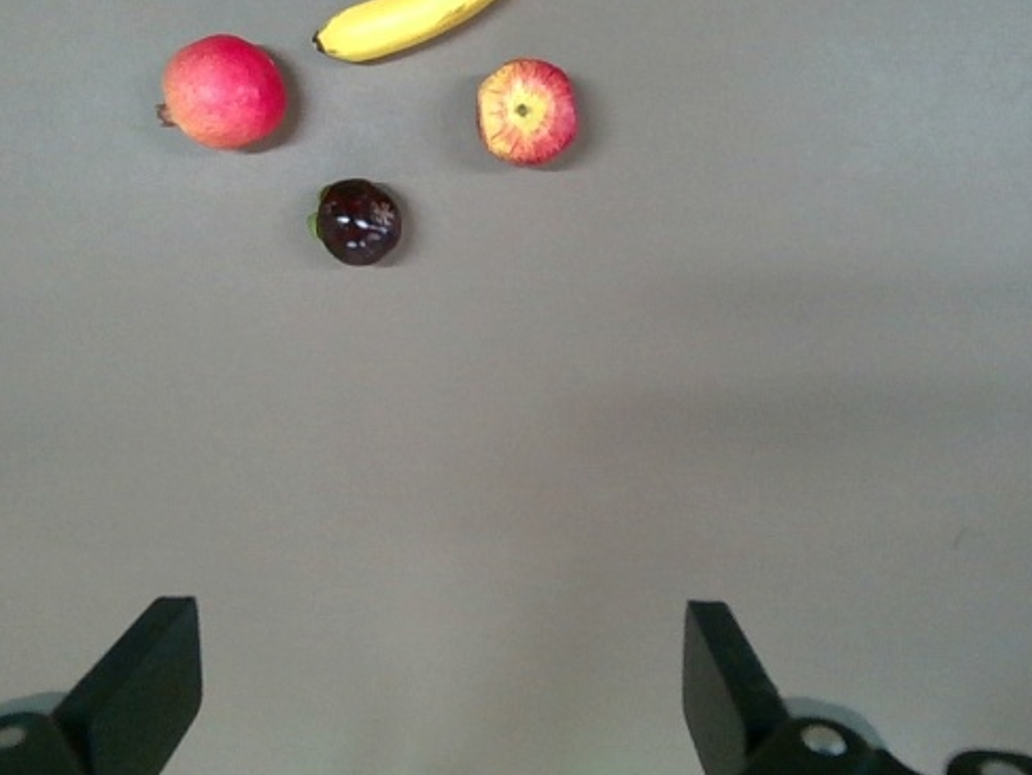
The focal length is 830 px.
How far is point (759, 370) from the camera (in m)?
0.622
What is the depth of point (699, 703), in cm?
14.3
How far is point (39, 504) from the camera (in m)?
0.666
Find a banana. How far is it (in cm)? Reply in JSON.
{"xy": [408, 15], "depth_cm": 55.3}
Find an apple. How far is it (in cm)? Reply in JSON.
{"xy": [525, 100], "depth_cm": 53.5}
